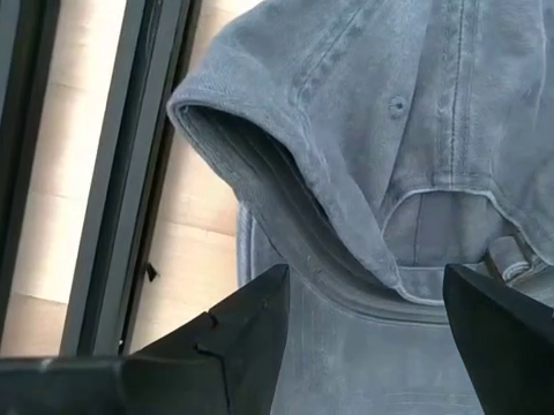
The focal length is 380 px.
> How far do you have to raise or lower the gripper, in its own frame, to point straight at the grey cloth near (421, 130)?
Up 1.4 inches
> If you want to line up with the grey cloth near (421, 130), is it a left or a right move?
Right
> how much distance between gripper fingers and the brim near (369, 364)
2.6 inches
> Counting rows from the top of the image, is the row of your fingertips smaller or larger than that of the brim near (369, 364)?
Smaller
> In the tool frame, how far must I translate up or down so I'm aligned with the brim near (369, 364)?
Down 2.3 inches
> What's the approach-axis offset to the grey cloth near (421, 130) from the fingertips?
2.3 inches
